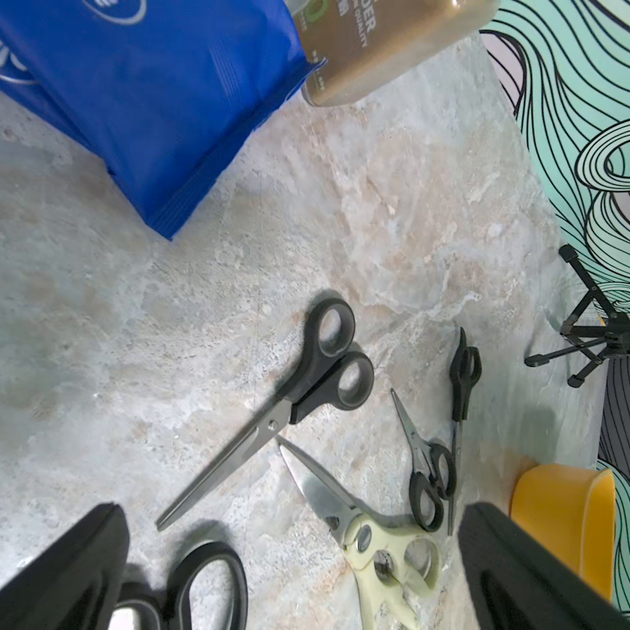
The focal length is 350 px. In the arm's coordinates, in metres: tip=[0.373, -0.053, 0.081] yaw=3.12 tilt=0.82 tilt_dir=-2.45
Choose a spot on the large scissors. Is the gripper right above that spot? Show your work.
Large scissors: at (316, 386)
Going straight down, the gripper lands at: (184, 450)
Error right in the image ~ 0.071 m
Error up in the image ~ 0.020 m
Image right, in the arm's axes = (cos(yaw), sin(yaw)) = (cos(3.12), sin(3.12)) = (-1.000, 0.022)
Image up, in the arm's axes = (-sin(yaw), cos(yaw)) = (-0.022, -1.000)
Move = error right * image right + error up * image up = 0.071 * (-1.000, 0.022) + 0.020 * (-0.022, -1.000) = (-0.071, -0.018) m
Goal = tip + move = (0.373, -0.053) + (-0.071, -0.018) = (0.302, -0.071) m
Length of the move = sqrt((-0.071)**2 + (-0.018)**2) = 0.073 m
Lined up (within 0.02 m)? 0.073 >= 0.02, so no
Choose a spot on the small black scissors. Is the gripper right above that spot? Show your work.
Small black scissors: at (134, 598)
Going straight down, the gripper lands at: (184, 450)
Error right in the image ~ -0.021 m
Error up in the image ~ -0.047 m
Image right, in the arm's axes = (cos(yaw), sin(yaw)) = (cos(3.12), sin(3.12)) = (-1.000, 0.022)
Image up, in the arm's axes = (-sin(yaw), cos(yaw)) = (-0.022, -1.000)
Move = error right * image right + error up * image up = -0.021 * (-1.000, 0.022) + (-0.047) * (-0.022, -1.000) = (0.022, 0.047) m
Goal = tip + move = (0.373, -0.053) + (0.022, 0.047) = (0.395, -0.006) m
Length of the move = sqrt(0.022**2 + 0.047**2) = 0.052 m
Lined up (within 0.02 m)? 0.052 >= 0.02, so no
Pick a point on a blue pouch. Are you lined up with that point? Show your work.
Blue pouch: at (158, 80)
Going straight down, the gripper lands at: (184, 450)
Error right in the image ~ -0.022 m
Error up in the image ~ 0.127 m
Image right, in the arm's axes = (cos(yaw), sin(yaw)) = (cos(3.12), sin(3.12)) = (-1.000, 0.022)
Image up, in the arm's axes = (-sin(yaw), cos(yaw)) = (-0.022, -1.000)
Move = error right * image right + error up * image up = -0.022 * (-1.000, 0.022) + 0.127 * (-0.022, -1.000) = (0.019, -0.127) m
Goal = tip + move = (0.373, -0.053) + (0.019, -0.127) = (0.392, -0.180) m
Length of the move = sqrt(0.019**2 + (-0.127)**2) = 0.128 m
Lined up (within 0.02 m)? 0.128 >= 0.02, so no
